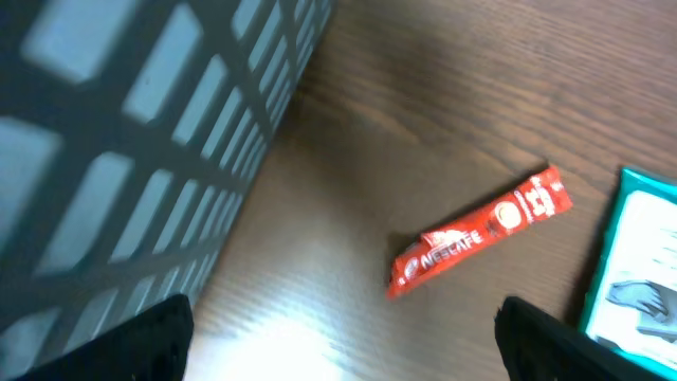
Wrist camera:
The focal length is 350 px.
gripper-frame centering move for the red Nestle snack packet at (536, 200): 14.5 cm to the right; 4.4 cm down
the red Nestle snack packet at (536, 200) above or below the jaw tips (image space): above
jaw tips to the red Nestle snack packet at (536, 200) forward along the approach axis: 15.2 cm
